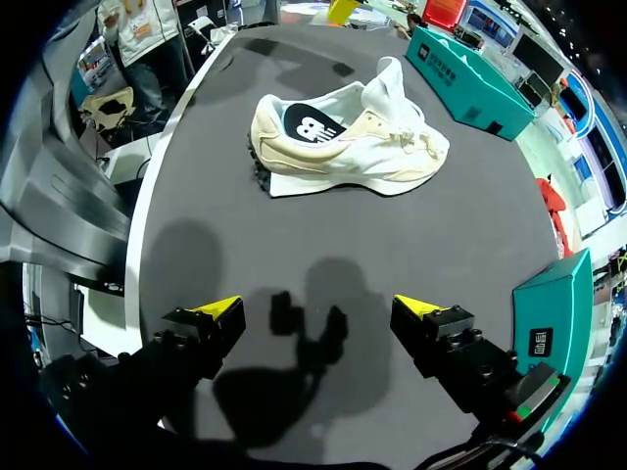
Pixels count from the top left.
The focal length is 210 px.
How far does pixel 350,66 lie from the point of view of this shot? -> 41.3 cm.
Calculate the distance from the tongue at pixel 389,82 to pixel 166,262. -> 33.8 cm.
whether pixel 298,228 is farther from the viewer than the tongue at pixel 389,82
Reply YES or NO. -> YES.
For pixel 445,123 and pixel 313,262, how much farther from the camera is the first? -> 11.9 cm.
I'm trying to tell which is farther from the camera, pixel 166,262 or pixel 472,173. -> Pixel 472,173.
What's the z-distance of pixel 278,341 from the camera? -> 20.8 cm.
